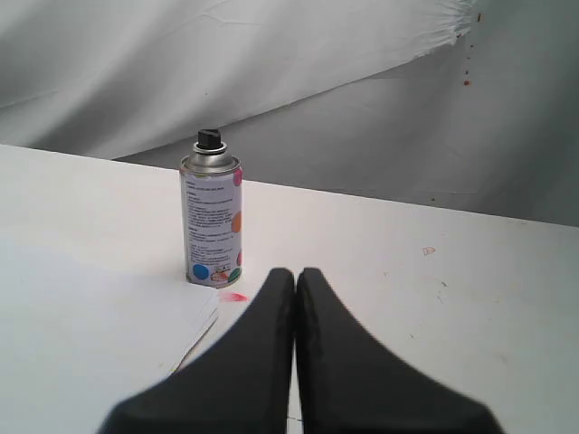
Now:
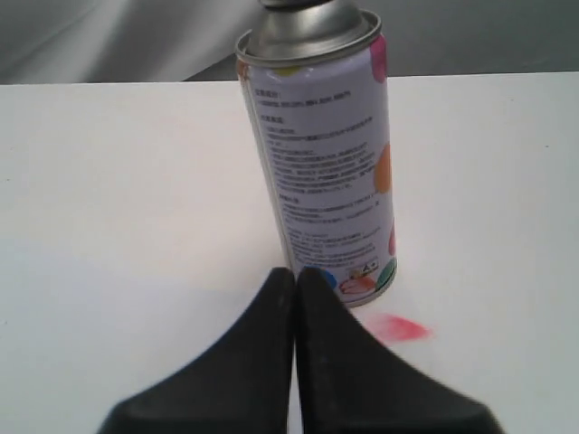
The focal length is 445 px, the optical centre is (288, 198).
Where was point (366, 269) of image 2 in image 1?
[224, 269]
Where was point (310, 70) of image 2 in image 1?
[209, 177]
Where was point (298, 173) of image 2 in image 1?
[198, 217]
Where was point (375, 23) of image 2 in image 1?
[238, 163]
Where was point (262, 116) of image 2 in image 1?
[187, 191]
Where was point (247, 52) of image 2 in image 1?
[184, 166]
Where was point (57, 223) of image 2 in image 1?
[36, 239]
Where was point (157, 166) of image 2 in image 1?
[106, 214]
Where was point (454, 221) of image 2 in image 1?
[275, 259]
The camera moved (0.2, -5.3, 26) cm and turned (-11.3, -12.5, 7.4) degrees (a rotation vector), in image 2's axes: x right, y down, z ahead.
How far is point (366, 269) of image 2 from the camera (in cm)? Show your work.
In image 1: (224, 269)
Lens distortion: small
Corrected for the turn = (224, 269) rotated by (11.3, 12.5, -7.4) degrees = (326, 182)
Parallax in y = 182 - 269 = -87 px
Pixels from centre = 182 - 198 = -16 px
Depth = (focal length * move down - pixels from centre * move ahead) / parallax = (445 * (-5.3) - (-16) * 26) / (-87) = (-2358.5 - (-416)) / (-87) = -1942.5 / (-87) = 22.3 cm
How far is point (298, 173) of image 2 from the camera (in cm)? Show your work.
In image 1: (198, 217)
Lens distortion: small
Corrected for the turn = (198, 217) rotated by (11.3, 12.5, -7.4) degrees = (293, 134)
Parallax in y = 134 - 173 = -39 px
Pixels from centre = 134 - 198 = -64 px
Depth = (focal length * move down - pixels from centre * move ahead) / parallax = (445 * (-5.3) - (-64) * 26) / (-39) = (-2358.5 - (-1664)) / (-39) = -694.5 / (-39) = 17.8 cm
